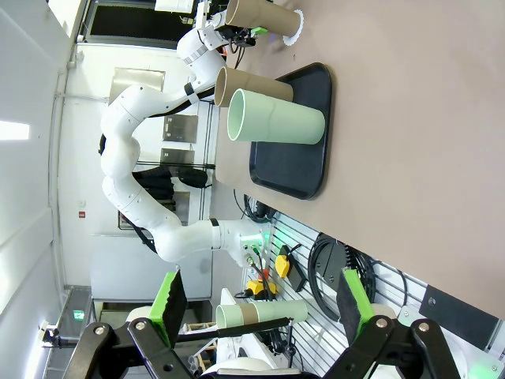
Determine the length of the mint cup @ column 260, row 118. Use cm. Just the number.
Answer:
17.1
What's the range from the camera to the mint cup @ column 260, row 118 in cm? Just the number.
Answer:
43.5
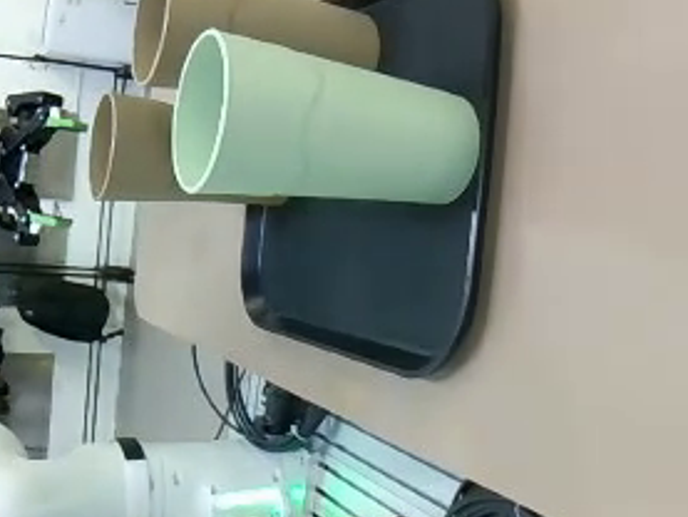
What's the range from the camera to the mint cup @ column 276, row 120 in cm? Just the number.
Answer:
43.4
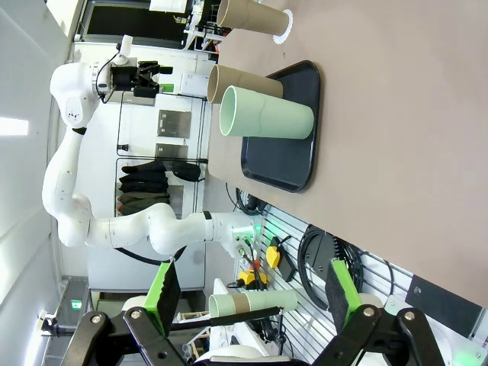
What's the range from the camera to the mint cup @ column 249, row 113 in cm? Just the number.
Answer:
43.3
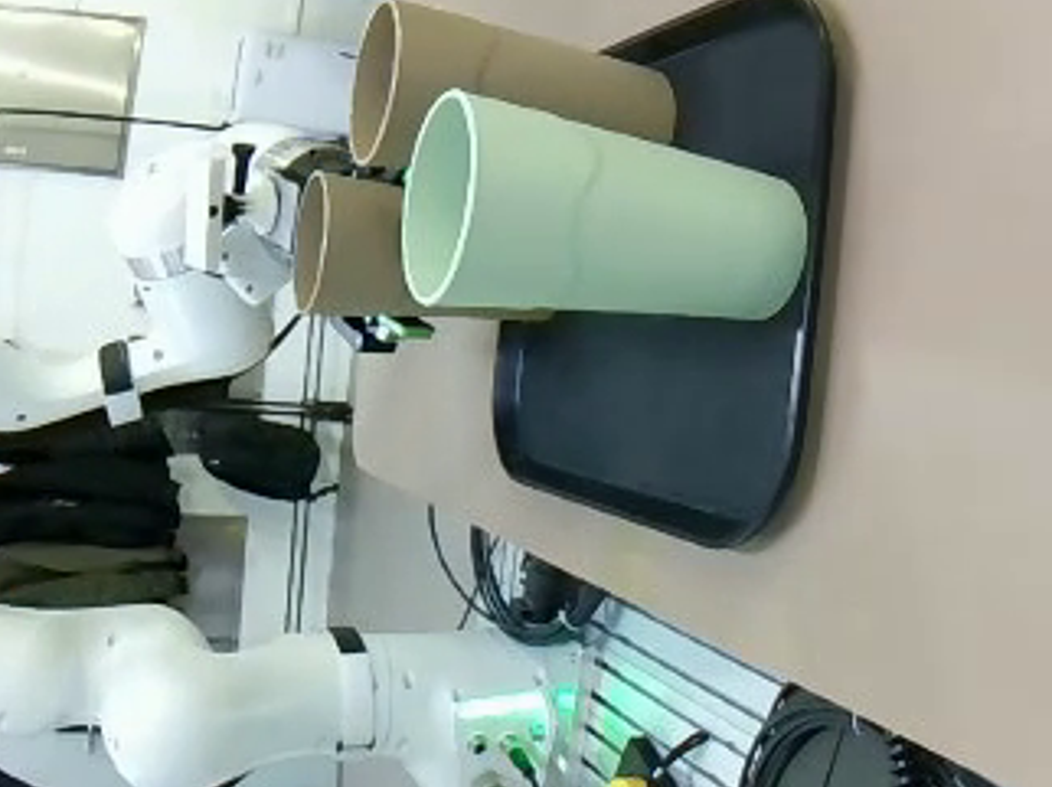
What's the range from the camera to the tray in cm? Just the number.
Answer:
61.0
